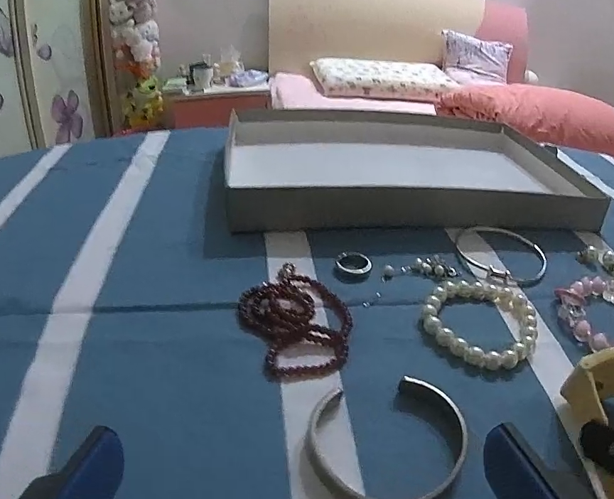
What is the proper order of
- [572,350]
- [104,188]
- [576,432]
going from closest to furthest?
[576,432], [572,350], [104,188]

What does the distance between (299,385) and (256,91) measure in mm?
1929

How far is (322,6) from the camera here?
200.9 centimetres

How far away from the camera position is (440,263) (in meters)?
0.269

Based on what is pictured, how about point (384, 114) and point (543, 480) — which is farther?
point (384, 114)

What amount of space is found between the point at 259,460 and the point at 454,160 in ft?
1.259

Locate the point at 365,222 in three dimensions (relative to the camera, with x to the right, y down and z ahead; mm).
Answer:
(41, -20, 305)

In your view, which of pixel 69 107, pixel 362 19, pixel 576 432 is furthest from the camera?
pixel 362 19

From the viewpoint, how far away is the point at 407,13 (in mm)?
2056

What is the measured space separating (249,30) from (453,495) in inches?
92.00

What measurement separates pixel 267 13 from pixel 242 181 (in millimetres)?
2059

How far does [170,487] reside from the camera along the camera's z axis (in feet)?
0.470

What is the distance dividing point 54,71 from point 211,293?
1.729 metres

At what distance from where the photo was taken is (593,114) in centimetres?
122.7

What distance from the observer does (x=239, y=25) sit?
81.18 inches

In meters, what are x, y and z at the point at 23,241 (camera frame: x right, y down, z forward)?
(-0.223, -0.014, 0.292)

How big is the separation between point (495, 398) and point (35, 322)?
25.4 cm

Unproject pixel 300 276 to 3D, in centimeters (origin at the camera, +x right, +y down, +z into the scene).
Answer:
(-0.4, 1.6, 25.9)

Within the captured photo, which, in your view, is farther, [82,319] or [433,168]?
[433,168]

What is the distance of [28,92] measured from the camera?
4.135ft

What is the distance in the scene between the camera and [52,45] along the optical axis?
141.2cm

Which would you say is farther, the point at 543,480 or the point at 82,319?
the point at 82,319

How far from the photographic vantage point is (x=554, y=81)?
238.0 centimetres
